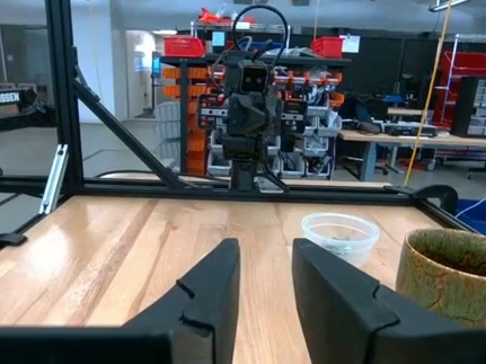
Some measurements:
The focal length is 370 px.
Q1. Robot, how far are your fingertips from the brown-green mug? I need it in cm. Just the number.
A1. 23.9

